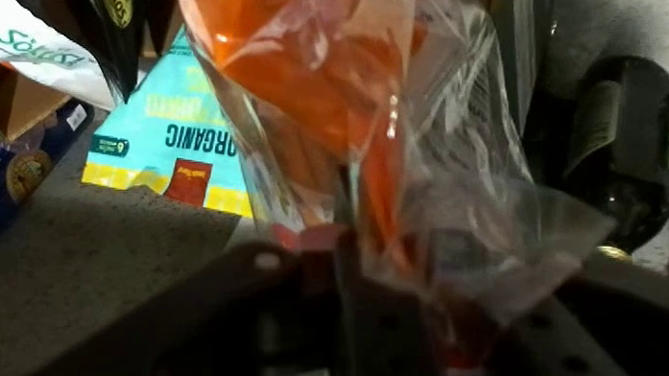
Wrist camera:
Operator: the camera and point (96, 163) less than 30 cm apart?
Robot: no
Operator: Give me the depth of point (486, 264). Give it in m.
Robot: 0.126 m
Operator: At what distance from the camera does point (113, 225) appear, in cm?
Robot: 88.7 cm
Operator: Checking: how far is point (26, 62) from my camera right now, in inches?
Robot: 24.6 in
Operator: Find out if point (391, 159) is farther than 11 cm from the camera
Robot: yes
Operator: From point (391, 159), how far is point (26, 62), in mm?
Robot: 577 mm
